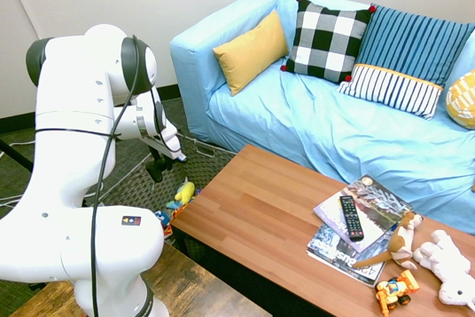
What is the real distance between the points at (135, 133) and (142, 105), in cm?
8.6
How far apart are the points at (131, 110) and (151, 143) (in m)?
0.216
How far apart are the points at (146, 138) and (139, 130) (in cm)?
21.3
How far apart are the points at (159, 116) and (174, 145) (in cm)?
15.5
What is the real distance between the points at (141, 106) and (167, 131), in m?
0.138
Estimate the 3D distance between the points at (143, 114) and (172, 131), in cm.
14.7
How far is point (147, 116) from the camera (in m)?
1.048
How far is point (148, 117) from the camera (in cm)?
104.8
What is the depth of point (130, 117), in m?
1.040
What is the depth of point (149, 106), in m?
1.061
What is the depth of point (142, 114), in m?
1.046
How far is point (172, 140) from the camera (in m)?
1.192
